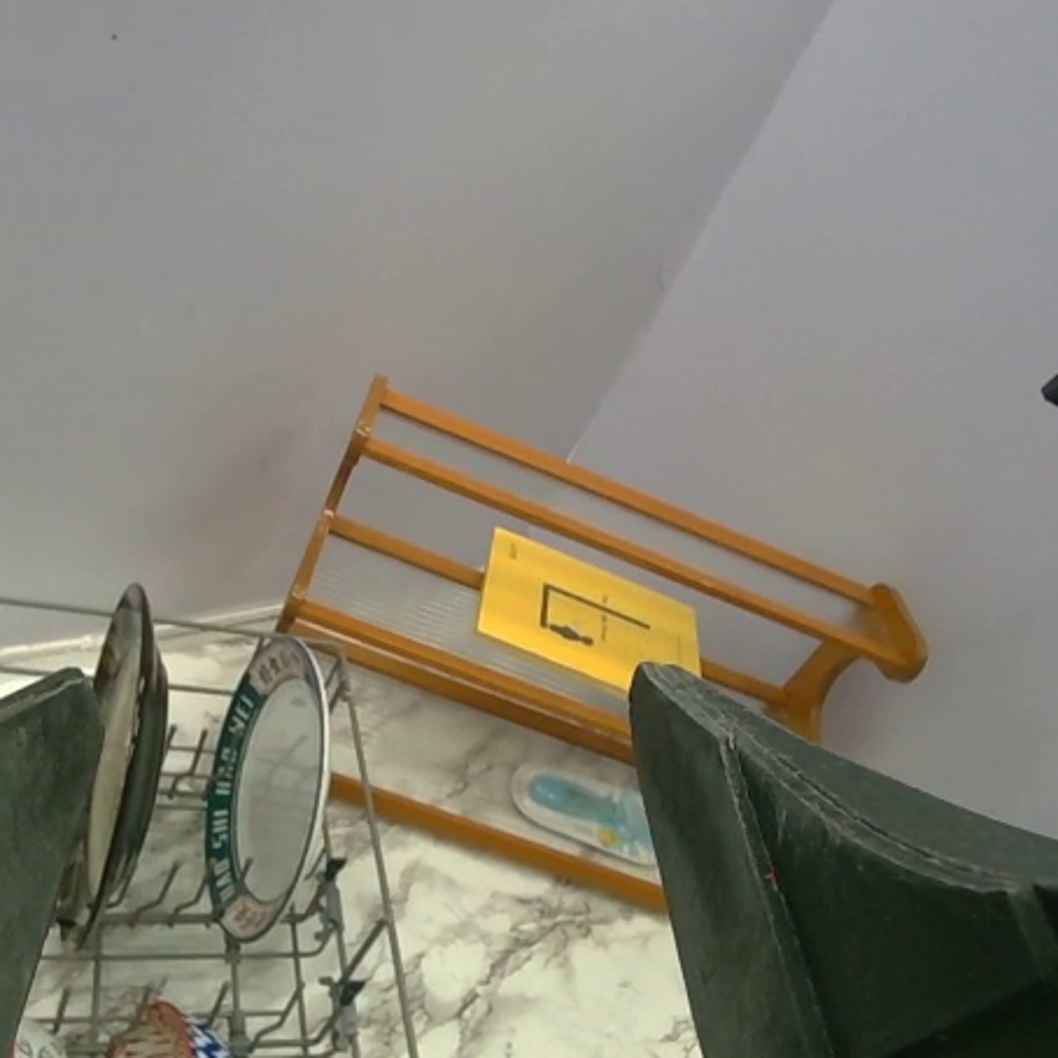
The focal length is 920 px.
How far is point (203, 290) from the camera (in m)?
0.666
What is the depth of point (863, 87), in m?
0.809
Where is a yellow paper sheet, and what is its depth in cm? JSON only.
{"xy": [555, 607], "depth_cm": 82.6}
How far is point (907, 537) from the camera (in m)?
0.829
